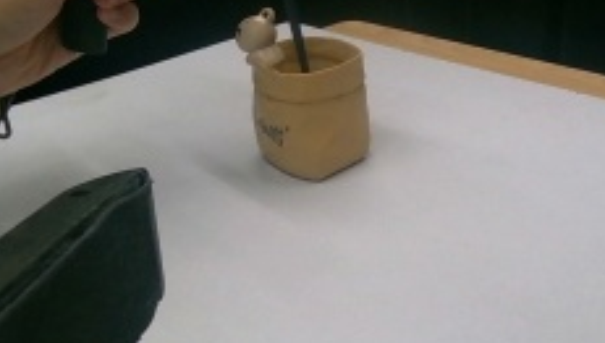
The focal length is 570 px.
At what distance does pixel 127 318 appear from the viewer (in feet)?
0.274

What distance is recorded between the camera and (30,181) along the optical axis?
1.423ft

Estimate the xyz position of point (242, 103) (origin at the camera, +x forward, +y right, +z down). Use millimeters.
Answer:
(517, -52, -61)

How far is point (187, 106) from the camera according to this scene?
0.526m

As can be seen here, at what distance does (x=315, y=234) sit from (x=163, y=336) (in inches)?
3.91

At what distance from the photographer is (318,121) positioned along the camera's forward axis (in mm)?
364

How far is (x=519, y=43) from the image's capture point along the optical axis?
159.5 cm

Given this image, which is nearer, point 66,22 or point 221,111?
point 66,22

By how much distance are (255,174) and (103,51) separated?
123 millimetres

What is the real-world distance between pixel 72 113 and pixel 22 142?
5.5cm

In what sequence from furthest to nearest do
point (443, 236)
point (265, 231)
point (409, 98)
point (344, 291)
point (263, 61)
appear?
point (409, 98) → point (263, 61) → point (265, 231) → point (443, 236) → point (344, 291)

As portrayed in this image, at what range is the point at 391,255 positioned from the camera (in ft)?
1.013

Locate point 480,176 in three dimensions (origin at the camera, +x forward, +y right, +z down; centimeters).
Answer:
(36.4, 11.7, 0.4)

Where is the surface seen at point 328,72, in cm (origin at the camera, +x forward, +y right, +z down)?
(34.9, 1.7, -6.1)

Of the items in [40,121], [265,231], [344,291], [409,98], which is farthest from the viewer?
[40,121]

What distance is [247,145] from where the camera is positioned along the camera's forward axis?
445mm

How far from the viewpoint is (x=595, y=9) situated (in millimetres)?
1510

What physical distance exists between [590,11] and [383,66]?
47.72 inches

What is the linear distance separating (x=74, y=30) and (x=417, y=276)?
0.796 feet

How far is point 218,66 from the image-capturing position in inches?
24.14

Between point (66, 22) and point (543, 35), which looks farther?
point (543, 35)

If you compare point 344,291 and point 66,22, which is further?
point 66,22
